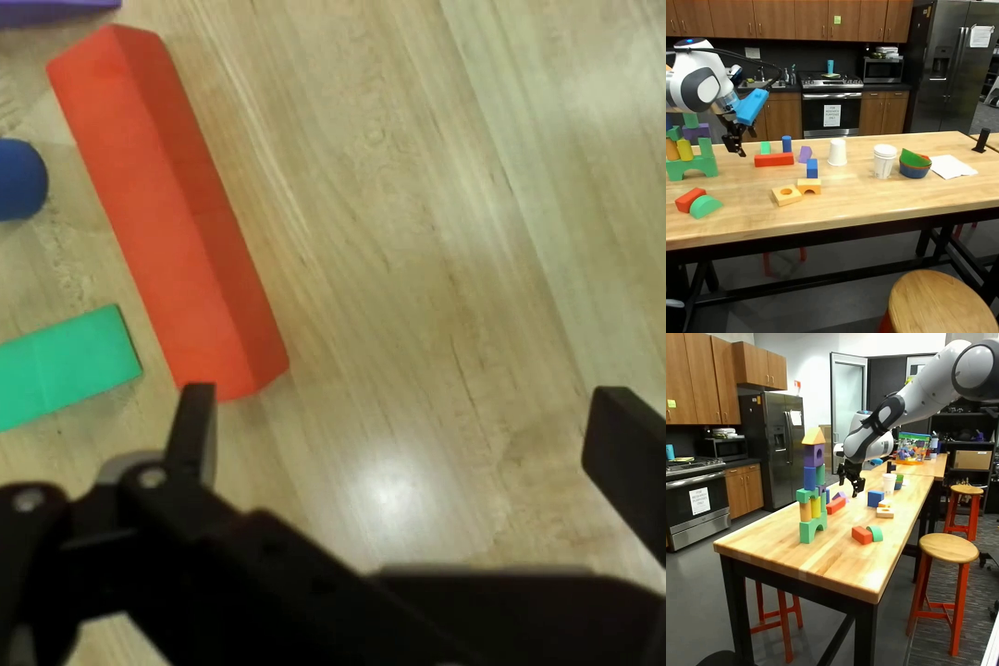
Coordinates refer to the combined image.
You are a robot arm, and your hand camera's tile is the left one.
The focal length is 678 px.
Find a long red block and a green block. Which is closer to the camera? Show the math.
Long red block: at (166, 212), depth: about 26.1 cm
Green block: at (52, 369), depth: about 31.4 cm
Comparison: 26.1 < 31.4
Closer to the camera: long red block
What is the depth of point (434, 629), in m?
0.07
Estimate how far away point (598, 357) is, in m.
0.25
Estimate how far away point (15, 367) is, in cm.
30.9
